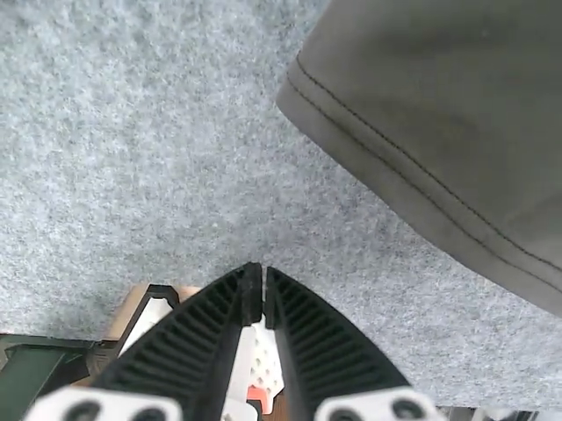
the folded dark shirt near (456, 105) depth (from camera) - 4.9 inches
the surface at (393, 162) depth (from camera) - 5.5 inches
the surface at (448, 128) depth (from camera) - 5.1 inches
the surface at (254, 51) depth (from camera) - 6.7 inches
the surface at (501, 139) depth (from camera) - 5.0 inches
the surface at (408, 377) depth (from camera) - 10.4 inches
